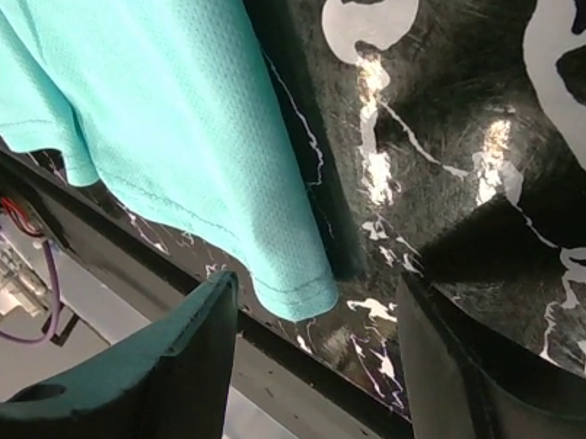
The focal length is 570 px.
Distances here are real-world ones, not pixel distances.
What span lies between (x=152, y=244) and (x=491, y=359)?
255 millimetres

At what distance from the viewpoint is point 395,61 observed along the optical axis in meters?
0.102

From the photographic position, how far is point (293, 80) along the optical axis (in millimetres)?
127

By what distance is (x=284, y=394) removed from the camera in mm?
338

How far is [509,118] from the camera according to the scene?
93 mm

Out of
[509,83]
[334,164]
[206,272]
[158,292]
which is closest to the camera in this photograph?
[509,83]

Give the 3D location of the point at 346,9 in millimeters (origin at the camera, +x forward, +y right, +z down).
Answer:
(101, 10, -38)

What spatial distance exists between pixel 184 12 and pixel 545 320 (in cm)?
10.2

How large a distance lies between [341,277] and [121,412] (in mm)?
122

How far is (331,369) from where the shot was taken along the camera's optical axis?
269mm

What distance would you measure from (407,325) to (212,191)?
8.1 cm

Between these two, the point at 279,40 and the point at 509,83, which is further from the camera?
the point at 279,40

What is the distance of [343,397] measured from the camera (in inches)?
10.86

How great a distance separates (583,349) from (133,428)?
0.099 meters

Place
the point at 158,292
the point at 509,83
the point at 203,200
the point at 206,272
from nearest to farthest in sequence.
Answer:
the point at 509,83, the point at 203,200, the point at 206,272, the point at 158,292

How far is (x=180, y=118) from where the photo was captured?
16.6cm

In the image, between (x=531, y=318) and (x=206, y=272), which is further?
(x=206, y=272)

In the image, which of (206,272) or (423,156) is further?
(206,272)

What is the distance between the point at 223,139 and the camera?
138mm

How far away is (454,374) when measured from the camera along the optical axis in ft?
0.277

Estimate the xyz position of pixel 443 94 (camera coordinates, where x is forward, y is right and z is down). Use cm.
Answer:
(10.0, 2.7, -2.2)

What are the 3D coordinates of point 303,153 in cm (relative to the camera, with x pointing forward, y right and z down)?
(14.5, 0.3, -1.7)

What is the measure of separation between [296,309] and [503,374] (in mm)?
99
